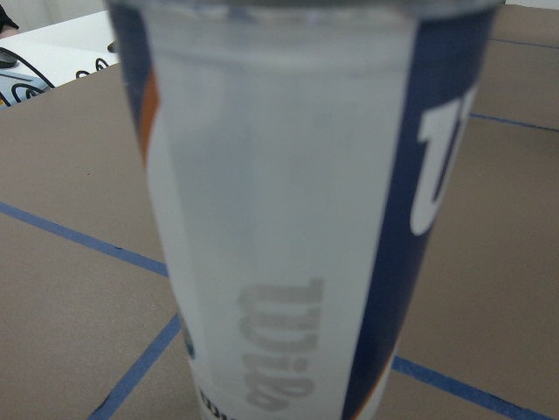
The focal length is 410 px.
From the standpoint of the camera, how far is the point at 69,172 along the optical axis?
0.40 m

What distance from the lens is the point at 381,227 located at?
0.08 m

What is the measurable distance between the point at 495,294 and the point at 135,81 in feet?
0.95

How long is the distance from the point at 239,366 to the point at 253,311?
2.3 cm

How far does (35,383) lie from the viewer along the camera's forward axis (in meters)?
0.23

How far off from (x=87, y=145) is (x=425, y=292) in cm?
37.4

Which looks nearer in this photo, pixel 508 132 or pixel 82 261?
pixel 82 261

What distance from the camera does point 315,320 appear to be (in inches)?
3.63

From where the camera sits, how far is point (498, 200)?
0.37m

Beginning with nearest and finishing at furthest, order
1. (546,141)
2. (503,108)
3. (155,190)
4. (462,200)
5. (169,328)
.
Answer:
(155,190)
(169,328)
(462,200)
(546,141)
(503,108)

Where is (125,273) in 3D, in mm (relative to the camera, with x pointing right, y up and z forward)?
(-113, -45, 297)

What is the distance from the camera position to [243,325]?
0.314 ft

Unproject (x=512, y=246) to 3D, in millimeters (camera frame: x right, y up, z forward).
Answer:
(187, -28, 325)

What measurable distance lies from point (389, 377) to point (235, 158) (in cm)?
20.9

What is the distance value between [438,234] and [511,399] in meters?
0.14

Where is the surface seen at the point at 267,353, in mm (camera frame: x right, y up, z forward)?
(-3, -35, 100)

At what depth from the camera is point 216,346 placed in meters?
0.11

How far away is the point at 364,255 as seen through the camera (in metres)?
0.08

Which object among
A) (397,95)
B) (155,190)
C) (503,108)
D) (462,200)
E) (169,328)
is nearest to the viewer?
(397,95)

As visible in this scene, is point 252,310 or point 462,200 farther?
point 462,200

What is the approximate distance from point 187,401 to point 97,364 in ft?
0.20

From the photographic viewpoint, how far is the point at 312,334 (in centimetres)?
9.5
